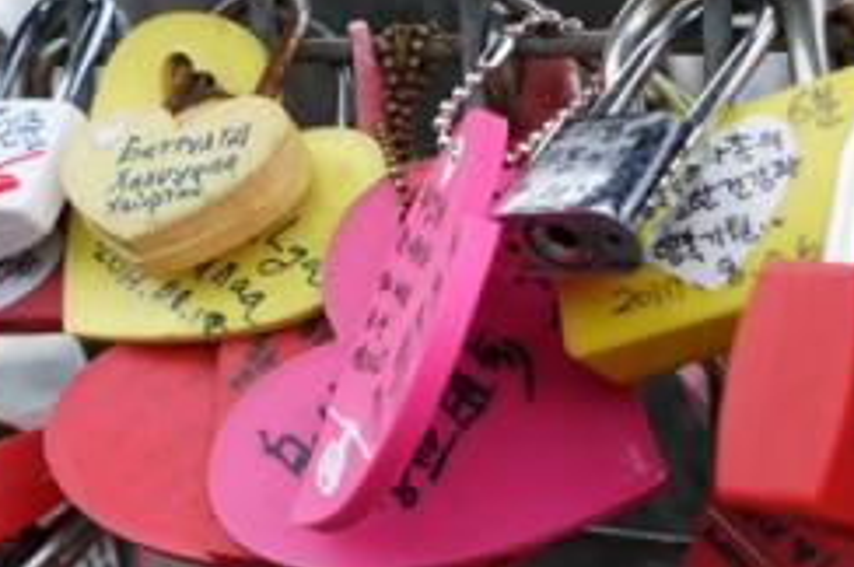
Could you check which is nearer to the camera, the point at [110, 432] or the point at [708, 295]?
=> The point at [708, 295].
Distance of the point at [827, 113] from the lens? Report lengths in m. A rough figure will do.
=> About 0.45 m.
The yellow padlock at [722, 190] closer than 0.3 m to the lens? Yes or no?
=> No.
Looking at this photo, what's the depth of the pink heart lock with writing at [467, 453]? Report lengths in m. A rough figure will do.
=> About 0.49 m.
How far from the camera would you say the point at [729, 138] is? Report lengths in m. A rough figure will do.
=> About 0.46 m.
